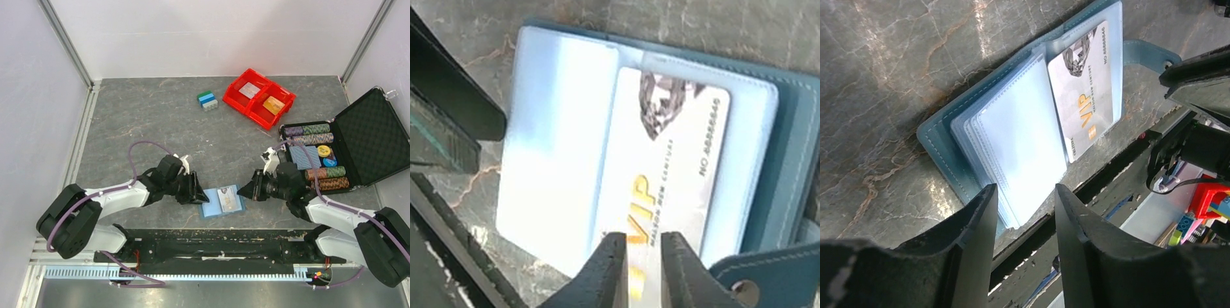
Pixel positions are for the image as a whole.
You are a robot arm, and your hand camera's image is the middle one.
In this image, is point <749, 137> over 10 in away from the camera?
no
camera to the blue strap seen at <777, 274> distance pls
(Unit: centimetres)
Roughly 14.8 cm from the viewpoint.
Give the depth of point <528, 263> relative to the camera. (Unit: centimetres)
That's 28.2 cm.
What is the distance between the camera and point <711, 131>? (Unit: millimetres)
Roughly 177 mm.
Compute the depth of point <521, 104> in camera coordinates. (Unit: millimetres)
Maybe 262 mm.
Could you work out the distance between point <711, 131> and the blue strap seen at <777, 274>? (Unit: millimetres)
That's roughly 51 mm.
